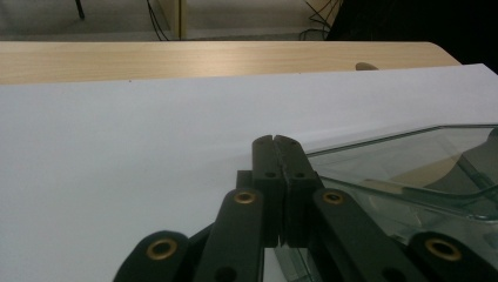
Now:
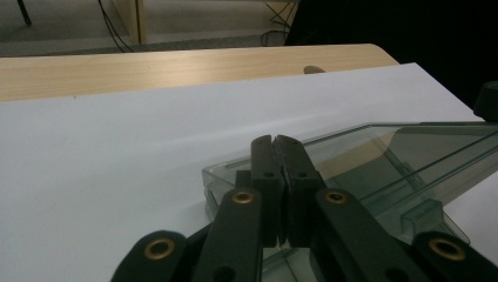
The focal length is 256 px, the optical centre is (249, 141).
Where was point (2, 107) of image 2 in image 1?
[65, 87]
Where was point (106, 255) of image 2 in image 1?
hidden
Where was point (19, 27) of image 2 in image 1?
[74, 20]
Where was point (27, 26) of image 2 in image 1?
[81, 19]
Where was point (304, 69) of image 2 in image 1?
[356, 66]
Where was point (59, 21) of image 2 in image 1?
[108, 15]
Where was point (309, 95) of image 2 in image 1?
[364, 93]
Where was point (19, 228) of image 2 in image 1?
[77, 205]
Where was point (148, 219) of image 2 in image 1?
[198, 209]
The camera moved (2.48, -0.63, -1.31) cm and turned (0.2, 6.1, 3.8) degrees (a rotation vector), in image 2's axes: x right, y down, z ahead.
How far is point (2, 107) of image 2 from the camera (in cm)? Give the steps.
Match in image 1: (65, 87)
Lens distortion: small
Corrected for the turn = (65, 87) rotated by (-0.2, -6.1, -3.8) degrees = (17, 97)
Disparity in x = 17 - 2 = 15 px
Pixels from centre = 17 - 249 = -232 px
Depth = (focal length × move right - pixels from centre × move ahead) / disparity = (256 × 2.48 - (-232) × (-1.31)) / 15 = (634.88 - 303.92) / 15 = 330.96 / 15 = 22.1 cm
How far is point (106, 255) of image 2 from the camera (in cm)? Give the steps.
Match in image 1: hidden, so can't triangulate
Estimated depth ≈ 17.9 cm
